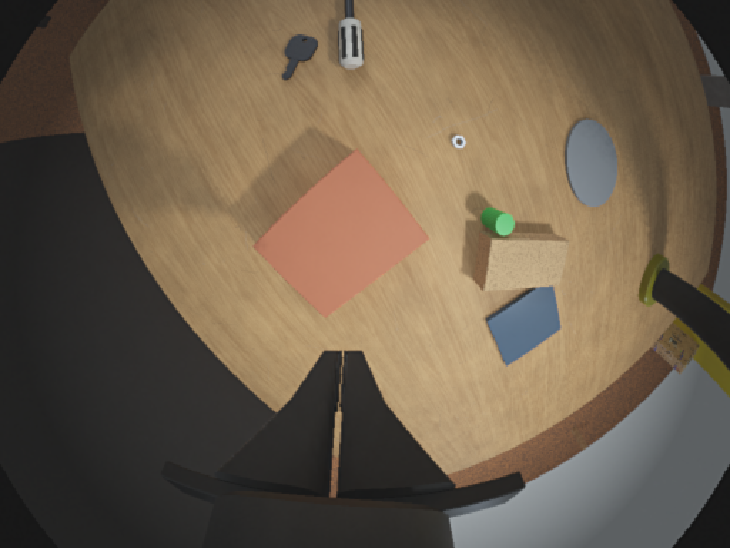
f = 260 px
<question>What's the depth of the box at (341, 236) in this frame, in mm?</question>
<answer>160</answer>
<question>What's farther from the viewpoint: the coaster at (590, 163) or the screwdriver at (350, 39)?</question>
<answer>coaster</answer>
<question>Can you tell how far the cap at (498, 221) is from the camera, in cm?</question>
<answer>17</answer>
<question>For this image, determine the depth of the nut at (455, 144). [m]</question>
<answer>0.17</answer>
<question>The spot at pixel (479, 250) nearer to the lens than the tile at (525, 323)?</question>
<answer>Yes.</answer>
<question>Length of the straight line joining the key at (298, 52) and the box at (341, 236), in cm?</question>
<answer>15</answer>
